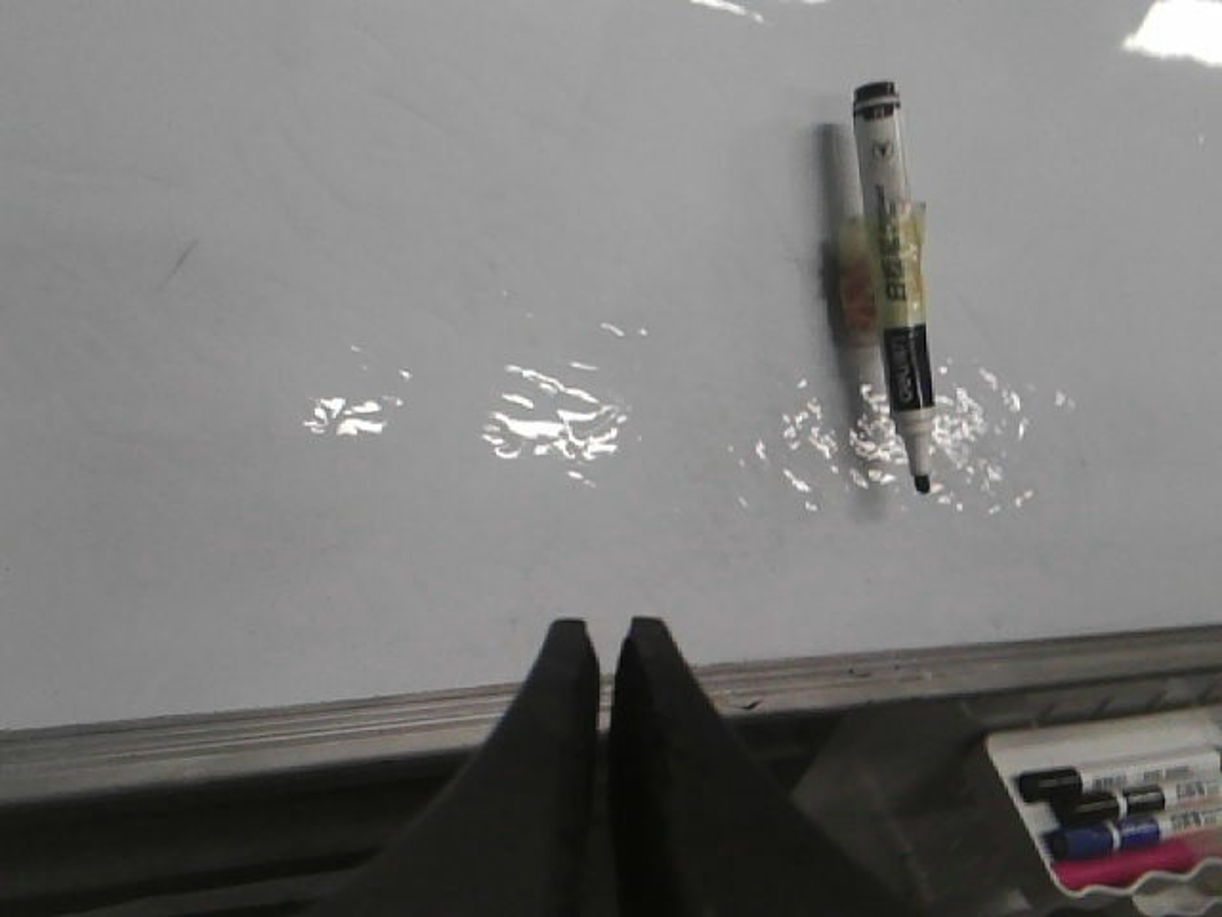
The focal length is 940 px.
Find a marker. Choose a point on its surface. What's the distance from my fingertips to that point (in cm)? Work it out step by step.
Where the fingertips would meet: at (609, 688), depth ≈ 11.6 cm
Marker: at (892, 218), depth ≈ 30.2 cm
Ahead = object depth - fingertip depth = 30.2 - 11.6 = 18.6 cm
Right of the fingertips ≈ 9.0 cm
Down from the fingertips ≈ -9.8 cm
Straight-line distance = √(ahead² + right² + down²) = √(18.6² + 9.0² + (-9.8)²) = 22.9 cm
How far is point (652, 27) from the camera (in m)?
0.30
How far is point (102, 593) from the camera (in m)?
0.26
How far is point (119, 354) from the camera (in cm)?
25.3
